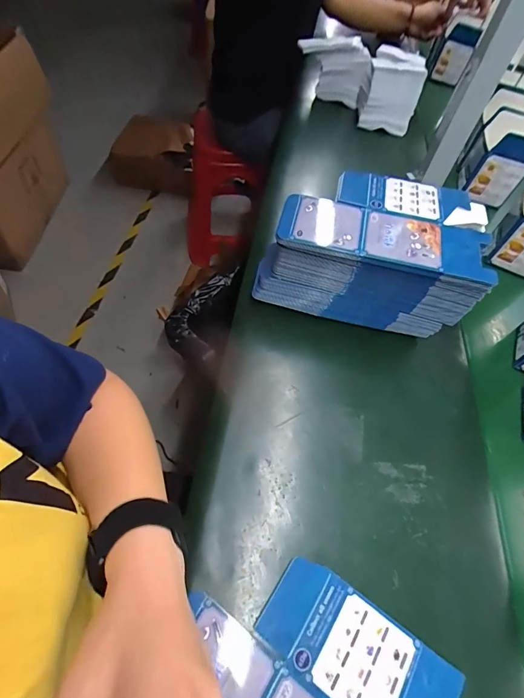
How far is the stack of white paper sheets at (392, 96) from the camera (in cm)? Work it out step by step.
Edges: (400, 48), (372, 131)
True size ≈ 18.5 cm
Apparent size = √((400 − 372)² + (131 − 48)²) = 88 px
Focal length ≈ 360 px
Distance from the camera = focal length × true size ÷ apparent size = 360 × 18.5 ÷ 88 = 75.7 cm
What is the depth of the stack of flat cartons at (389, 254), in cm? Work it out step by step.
Edges: (275, 234), (498, 278)
True size ≈ 30.0 cm
Apparent size = √((498 − 275)² + (278 − 234)²) = 227 px
Distance from the camera = focal length × true size ÷ apparent size = 360 × 30.0 ÷ 227 = 47.6 cm
